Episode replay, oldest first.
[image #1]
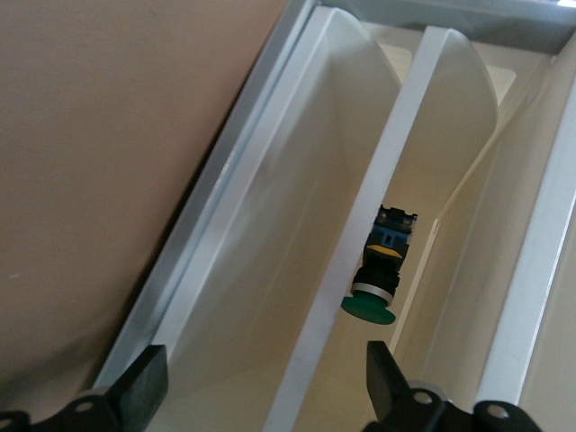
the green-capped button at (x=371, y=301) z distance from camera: 0.23 meters.
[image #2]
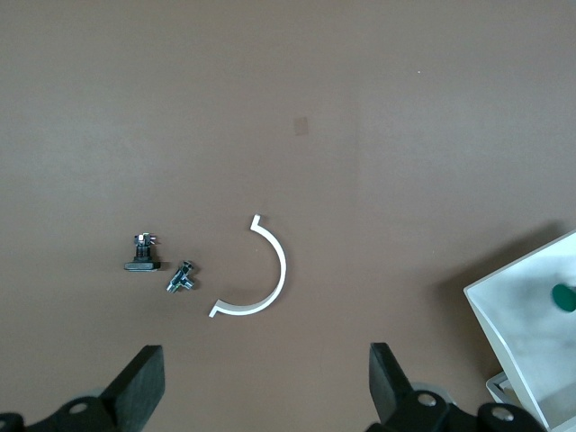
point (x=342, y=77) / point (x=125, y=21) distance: 0.37 meters.
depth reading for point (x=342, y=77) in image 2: 0.57 meters.
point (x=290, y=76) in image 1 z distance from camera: 0.19 meters.
